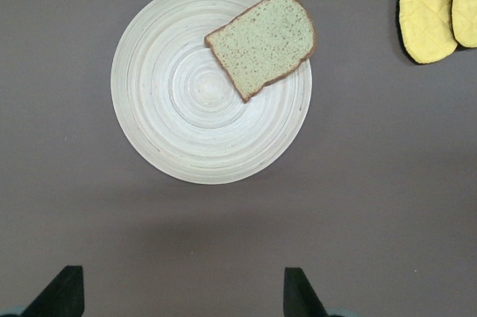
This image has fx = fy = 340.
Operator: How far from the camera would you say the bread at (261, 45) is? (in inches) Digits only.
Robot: 19.5
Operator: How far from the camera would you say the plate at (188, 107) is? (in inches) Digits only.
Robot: 21.3
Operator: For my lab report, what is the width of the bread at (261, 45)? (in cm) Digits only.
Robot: 14.2
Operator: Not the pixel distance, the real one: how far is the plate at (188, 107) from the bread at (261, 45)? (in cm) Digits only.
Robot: 14.6
